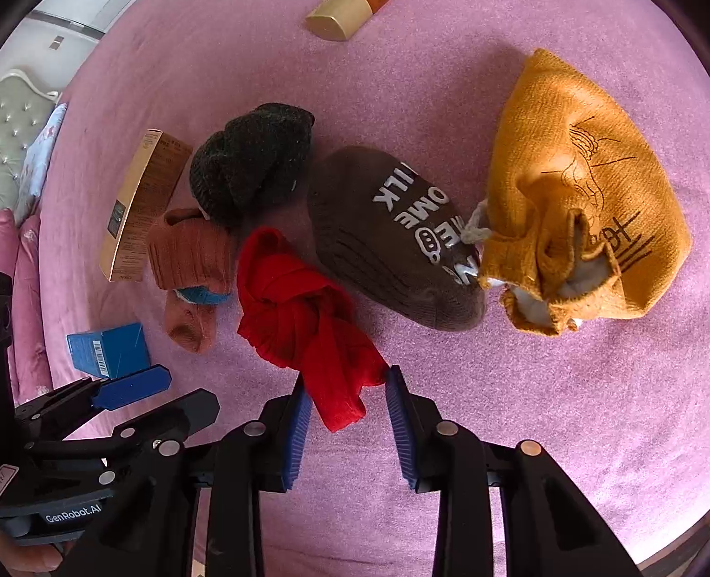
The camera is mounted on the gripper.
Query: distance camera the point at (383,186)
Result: 125 millimetres
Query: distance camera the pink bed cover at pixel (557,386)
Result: 107 millimetres
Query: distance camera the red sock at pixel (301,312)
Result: 116 millimetres
